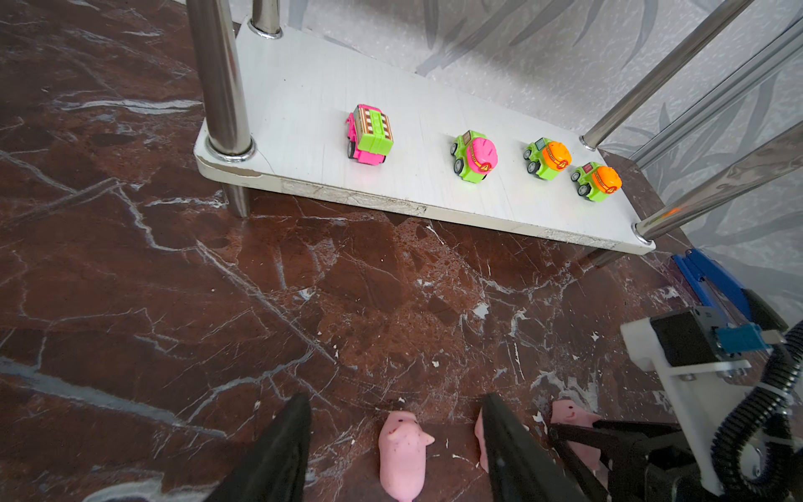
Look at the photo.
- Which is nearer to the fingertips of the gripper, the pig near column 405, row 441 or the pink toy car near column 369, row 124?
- the pig
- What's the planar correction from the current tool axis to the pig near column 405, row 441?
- right 5 mm; down 98 mm
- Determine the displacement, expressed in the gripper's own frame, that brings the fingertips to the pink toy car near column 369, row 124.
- left 20 mm; up 71 mm; forward 167 mm
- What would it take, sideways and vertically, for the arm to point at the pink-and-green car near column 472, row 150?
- right 70 mm; up 48 mm
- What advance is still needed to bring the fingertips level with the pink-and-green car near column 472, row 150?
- 206 mm
